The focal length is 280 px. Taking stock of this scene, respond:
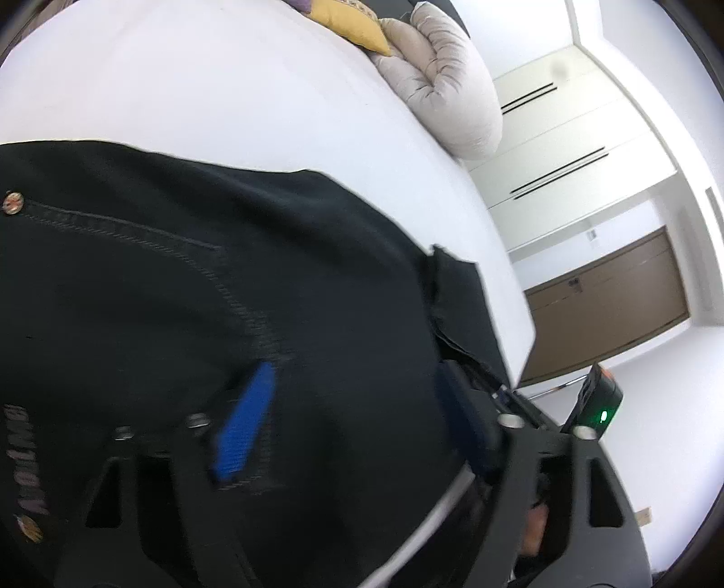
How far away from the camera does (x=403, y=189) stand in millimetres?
471

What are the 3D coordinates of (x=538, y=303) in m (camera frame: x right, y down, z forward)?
(1.717, 0.081, 2.205)

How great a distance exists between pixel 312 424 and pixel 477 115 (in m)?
1.341

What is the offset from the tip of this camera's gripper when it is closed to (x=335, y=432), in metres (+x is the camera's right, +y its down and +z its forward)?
(-0.011, 0.058, 0.044)

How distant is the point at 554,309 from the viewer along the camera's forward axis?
82.00 inches

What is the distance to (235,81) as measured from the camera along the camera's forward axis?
0.233 m

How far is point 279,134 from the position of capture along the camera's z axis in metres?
0.259

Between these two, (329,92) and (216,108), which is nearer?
(216,108)

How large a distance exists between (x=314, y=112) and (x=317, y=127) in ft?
0.123

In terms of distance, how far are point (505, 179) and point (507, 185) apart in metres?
0.056

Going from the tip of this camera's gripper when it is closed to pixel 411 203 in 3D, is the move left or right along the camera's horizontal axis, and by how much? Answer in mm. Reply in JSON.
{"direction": "right", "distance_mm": 104}

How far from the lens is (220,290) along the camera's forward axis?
14.0 cm

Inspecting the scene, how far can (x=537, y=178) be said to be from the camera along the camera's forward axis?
185.7 centimetres

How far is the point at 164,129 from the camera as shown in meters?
0.154

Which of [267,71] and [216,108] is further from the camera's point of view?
[267,71]

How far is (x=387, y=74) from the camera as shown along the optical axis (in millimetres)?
985

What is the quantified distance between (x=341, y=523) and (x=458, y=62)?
1.361 m

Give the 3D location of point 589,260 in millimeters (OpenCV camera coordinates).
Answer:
(2149, -314, 1877)

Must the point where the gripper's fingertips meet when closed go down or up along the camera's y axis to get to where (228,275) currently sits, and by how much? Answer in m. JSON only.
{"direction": "up", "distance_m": 0.046}

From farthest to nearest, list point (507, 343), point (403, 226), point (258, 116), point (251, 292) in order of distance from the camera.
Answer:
1. point (507, 343)
2. point (403, 226)
3. point (258, 116)
4. point (251, 292)

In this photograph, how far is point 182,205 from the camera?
13.6cm

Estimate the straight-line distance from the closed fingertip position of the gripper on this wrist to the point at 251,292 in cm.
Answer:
7.4

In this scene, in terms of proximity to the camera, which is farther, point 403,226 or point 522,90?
point 522,90

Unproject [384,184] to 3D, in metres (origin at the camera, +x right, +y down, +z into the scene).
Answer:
(0.050, -0.171, 0.414)

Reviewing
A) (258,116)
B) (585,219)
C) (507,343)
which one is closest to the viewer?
(258,116)

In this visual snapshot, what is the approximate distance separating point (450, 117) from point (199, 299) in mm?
1235

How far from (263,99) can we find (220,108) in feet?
0.253
